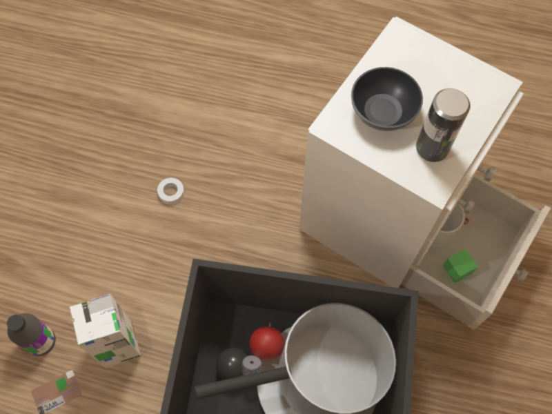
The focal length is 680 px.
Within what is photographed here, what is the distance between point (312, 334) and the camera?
1.336 meters

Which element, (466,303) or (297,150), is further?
(297,150)

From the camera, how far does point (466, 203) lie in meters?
1.262

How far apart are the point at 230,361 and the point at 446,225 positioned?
53.3 centimetres

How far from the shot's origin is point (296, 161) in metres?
1.535

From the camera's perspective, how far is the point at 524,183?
4.971ft

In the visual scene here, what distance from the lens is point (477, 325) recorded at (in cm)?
134.1

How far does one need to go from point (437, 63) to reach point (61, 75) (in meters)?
0.922

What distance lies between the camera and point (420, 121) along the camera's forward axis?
1.100 meters

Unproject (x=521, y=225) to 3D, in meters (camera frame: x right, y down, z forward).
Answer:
(0.519, 0.039, 1.438)

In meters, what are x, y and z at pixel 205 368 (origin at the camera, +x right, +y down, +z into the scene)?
(-0.140, 0.318, 1.343)

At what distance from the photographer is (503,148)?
1.551 metres

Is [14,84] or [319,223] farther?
[14,84]

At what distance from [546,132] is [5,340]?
1264mm

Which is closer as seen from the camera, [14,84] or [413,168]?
[413,168]

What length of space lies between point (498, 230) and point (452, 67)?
46.1cm

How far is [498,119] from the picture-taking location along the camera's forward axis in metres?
1.102
